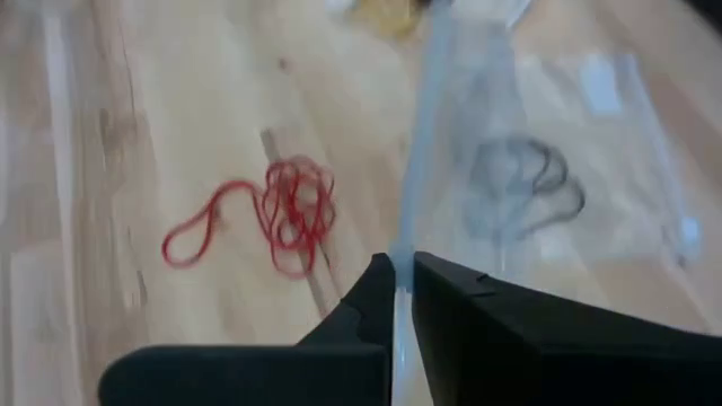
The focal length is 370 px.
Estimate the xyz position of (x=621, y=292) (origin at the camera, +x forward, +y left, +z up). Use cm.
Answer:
(22.7, -16.2, -5.5)

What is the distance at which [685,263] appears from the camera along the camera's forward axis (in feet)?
0.749

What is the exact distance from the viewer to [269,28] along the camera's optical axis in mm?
335

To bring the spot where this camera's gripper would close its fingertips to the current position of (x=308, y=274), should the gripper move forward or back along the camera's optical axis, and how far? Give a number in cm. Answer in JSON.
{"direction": "forward", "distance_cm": 14.7}

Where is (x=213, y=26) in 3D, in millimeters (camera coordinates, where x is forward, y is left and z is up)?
(345, 142, 170)

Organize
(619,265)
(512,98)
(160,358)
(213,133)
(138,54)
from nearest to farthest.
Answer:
(160,358) → (619,265) → (512,98) → (213,133) → (138,54)

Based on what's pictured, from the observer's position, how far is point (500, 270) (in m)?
0.240

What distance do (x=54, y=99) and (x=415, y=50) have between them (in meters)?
0.337

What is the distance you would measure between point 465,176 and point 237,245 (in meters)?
0.174

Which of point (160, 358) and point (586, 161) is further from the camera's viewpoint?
point (586, 161)

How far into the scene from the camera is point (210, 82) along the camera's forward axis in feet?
1.059

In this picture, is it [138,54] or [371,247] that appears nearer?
[371,247]

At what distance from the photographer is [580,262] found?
0.774 feet

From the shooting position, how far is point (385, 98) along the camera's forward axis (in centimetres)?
29.5

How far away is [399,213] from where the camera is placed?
26.2 centimetres

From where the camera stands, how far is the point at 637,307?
0.734ft

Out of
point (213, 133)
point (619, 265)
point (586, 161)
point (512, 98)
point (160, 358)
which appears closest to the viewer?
point (160, 358)

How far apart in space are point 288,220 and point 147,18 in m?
0.269

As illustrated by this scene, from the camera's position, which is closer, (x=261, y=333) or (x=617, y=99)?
(x=261, y=333)

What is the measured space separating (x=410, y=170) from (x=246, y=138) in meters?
0.137

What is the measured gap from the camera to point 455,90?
0.289 metres

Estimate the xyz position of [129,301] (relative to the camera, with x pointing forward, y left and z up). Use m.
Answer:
(0.266, 0.171, -0.071)

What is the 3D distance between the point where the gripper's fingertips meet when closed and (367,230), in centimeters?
15.2

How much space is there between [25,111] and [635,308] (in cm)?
52.1

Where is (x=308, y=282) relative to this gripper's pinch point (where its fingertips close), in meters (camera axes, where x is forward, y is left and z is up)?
(0.145, 0.048, -0.035)

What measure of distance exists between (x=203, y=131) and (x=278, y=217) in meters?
0.107

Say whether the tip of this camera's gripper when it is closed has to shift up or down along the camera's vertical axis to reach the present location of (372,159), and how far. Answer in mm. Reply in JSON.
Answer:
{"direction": "up", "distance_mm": 53}
